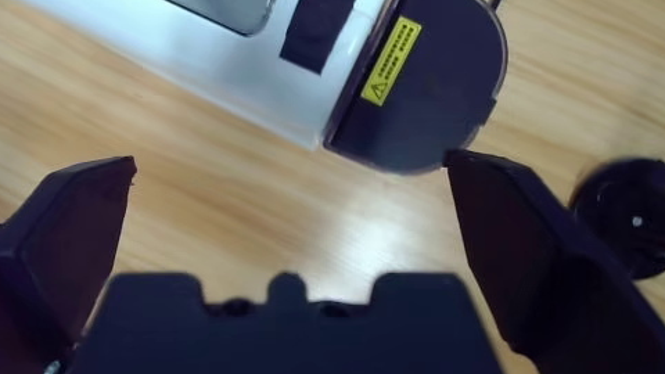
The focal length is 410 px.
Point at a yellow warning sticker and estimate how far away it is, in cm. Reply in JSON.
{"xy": [406, 31], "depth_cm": 21.2}
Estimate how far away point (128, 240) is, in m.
0.41
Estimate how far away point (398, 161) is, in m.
0.22
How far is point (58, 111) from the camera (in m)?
0.41
